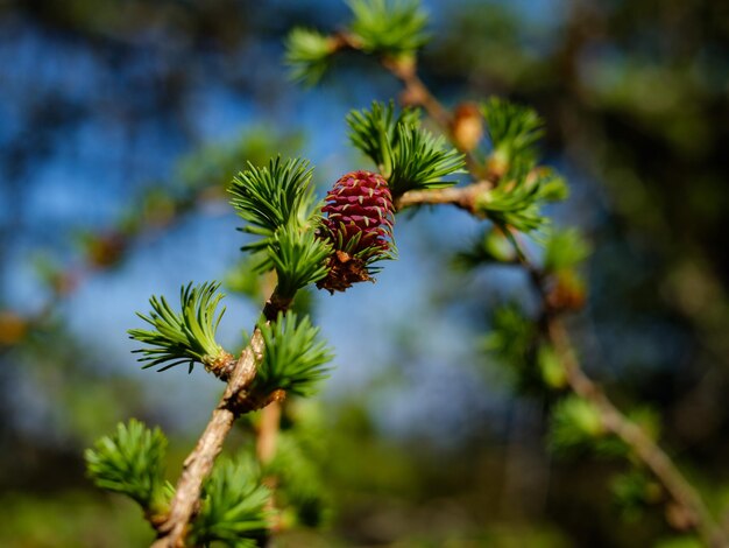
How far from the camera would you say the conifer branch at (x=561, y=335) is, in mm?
The depth of the conifer branch at (x=561, y=335) is 219 millimeters.

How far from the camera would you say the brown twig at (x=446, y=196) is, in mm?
The depth of the brown twig at (x=446, y=196) is 161 millimeters.

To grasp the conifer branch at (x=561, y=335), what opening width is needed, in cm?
From the image, the width of the conifer branch at (x=561, y=335) is estimated at 0.4 centimeters.

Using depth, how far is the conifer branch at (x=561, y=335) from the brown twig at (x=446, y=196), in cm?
Straight-line distance, the conifer branch at (x=561, y=335) to the brown twig at (x=446, y=196): 7.2 centimeters.

